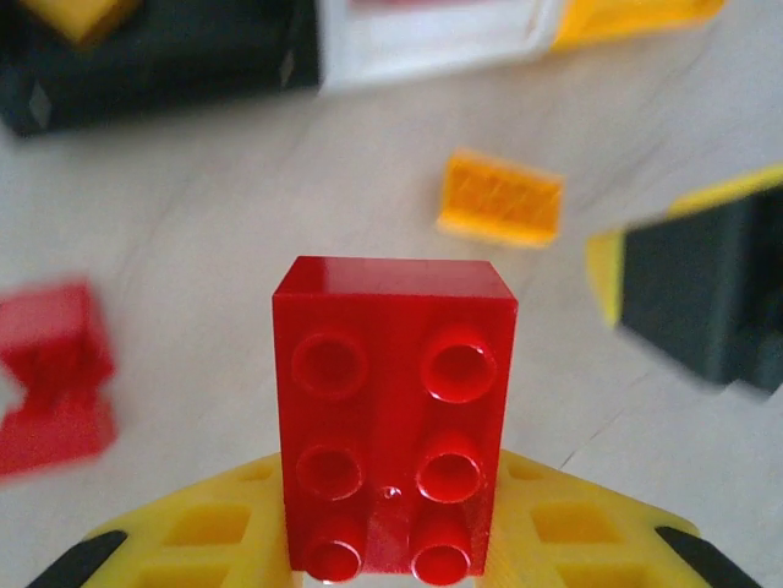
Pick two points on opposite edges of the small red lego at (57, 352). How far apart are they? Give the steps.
Actual size ≈ 6.5 cm
Edge pixels: (57, 286), (57, 462)
Size in the image = 462 − 286 = 176 px
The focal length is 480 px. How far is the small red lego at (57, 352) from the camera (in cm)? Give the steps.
Depth = focal length × actual size / size in the image = 480 × 6.5 / 176 = 17.7 cm
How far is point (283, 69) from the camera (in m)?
0.193
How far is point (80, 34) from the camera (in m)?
0.190
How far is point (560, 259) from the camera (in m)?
0.270
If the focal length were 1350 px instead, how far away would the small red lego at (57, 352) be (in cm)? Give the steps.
Depth = focal length × actual size / size in the image = 1350 × 6.5 / 176 = 49.9 cm
